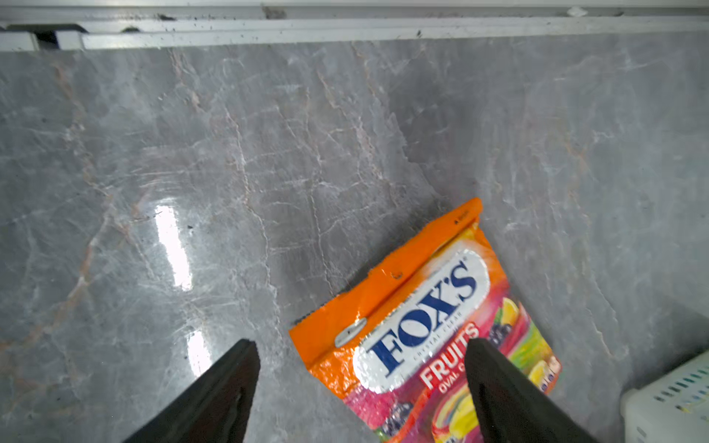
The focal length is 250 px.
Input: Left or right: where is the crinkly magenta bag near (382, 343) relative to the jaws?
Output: Right.
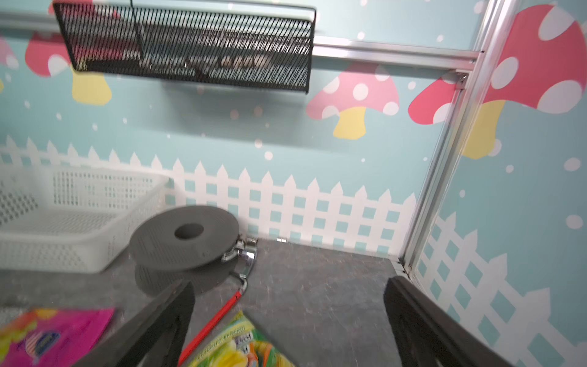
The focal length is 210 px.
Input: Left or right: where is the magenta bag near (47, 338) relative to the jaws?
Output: Left.
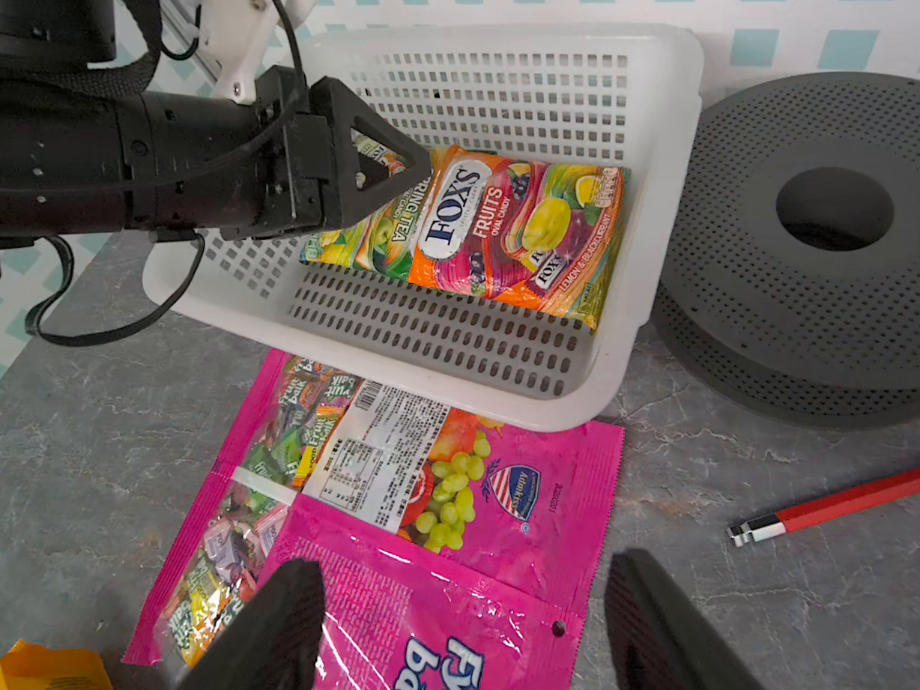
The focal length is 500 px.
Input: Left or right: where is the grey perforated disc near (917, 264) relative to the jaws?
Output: Right.
